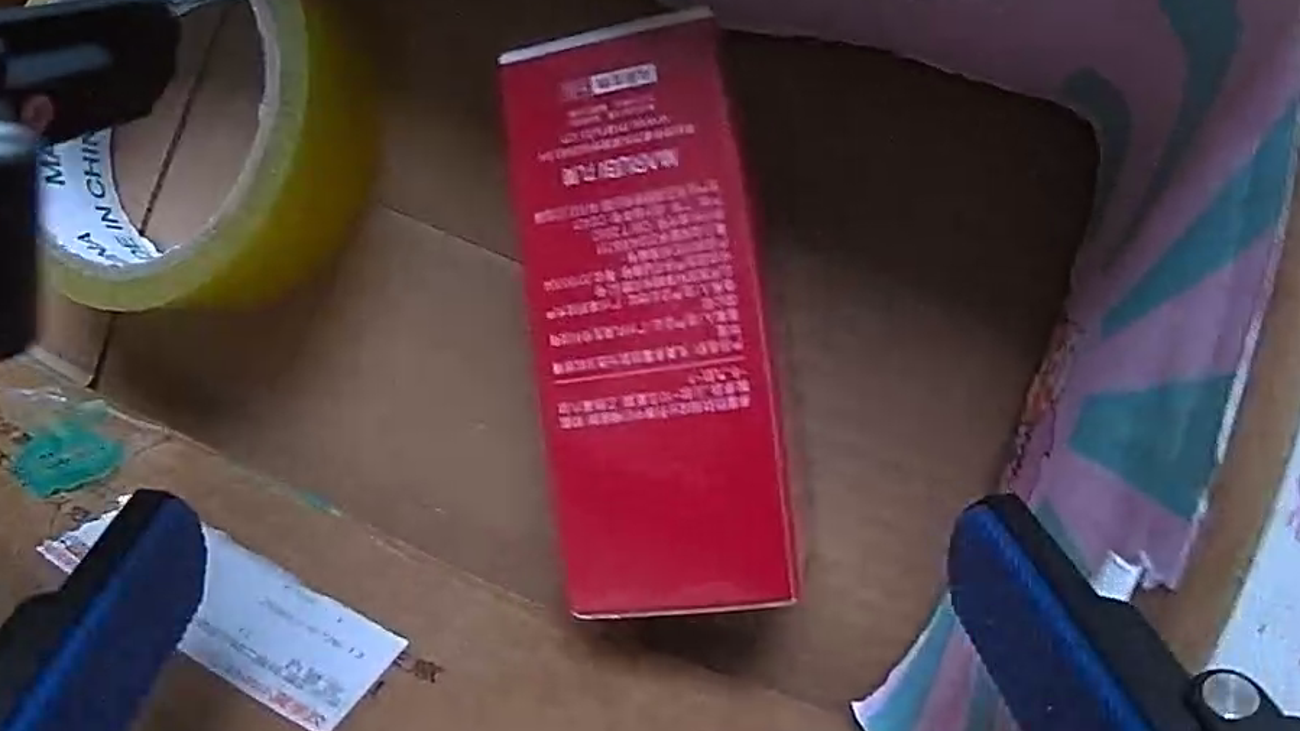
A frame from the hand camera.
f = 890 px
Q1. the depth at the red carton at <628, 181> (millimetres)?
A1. 153 millimetres

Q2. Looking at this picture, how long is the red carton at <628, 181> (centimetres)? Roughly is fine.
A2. 10 centimetres

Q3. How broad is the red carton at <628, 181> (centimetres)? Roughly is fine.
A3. 4 centimetres

